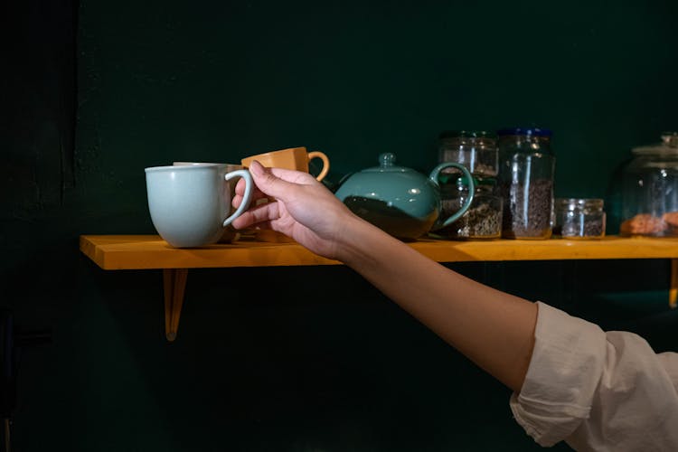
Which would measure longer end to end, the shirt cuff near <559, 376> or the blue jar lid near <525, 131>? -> shirt cuff
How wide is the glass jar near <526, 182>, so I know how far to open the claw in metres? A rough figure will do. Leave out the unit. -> 0.08
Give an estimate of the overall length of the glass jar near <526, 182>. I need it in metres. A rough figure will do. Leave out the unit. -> 0.16
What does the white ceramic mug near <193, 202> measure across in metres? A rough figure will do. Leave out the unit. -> 0.12
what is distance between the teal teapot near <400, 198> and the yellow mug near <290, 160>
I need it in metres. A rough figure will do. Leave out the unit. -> 0.14
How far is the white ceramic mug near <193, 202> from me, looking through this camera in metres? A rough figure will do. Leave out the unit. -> 1.08
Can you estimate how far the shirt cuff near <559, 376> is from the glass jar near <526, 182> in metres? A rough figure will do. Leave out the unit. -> 0.47
